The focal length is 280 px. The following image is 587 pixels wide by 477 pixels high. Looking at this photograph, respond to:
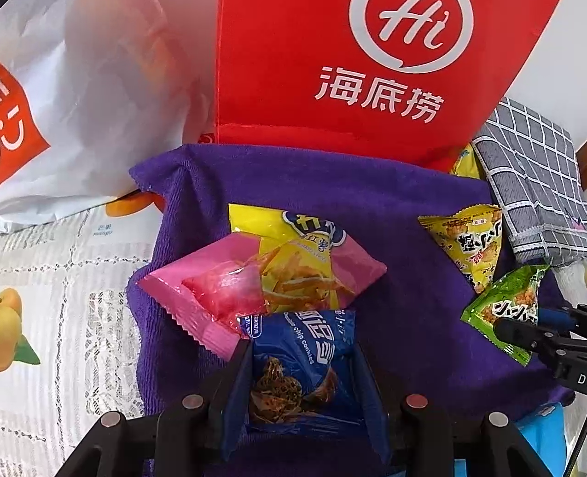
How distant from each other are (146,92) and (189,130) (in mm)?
60

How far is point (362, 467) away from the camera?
9.2 cm

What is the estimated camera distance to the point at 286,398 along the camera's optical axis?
9.4cm

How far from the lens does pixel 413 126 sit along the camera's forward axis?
19.6cm

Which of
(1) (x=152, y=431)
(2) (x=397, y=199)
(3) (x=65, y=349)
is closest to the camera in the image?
(1) (x=152, y=431)

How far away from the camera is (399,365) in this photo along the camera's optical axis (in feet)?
0.505

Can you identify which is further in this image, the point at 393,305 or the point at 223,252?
the point at 393,305

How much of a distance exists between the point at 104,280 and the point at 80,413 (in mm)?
87

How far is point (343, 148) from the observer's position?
210 mm

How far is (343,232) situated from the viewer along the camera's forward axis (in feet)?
0.503

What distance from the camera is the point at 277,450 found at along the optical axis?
10.4 centimetres

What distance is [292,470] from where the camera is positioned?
9.2 cm

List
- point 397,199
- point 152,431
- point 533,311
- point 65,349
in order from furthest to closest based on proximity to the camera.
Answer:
point 397,199 → point 533,311 → point 65,349 → point 152,431

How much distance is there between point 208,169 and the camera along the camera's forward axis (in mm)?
183

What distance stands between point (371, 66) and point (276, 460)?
225 millimetres

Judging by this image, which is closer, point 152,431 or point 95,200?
point 152,431

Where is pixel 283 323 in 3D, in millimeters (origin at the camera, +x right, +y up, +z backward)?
(-4, -34, -111)

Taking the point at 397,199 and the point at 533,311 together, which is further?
the point at 397,199

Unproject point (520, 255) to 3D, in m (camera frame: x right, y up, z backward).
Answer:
(0.208, -0.008, -0.198)

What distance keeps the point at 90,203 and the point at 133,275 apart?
9.6cm

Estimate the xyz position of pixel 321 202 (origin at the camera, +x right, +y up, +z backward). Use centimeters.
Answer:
(2.0, 2.7, -21.1)

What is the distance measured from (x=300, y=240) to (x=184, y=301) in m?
0.060

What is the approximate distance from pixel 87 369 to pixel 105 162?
12.9 centimetres
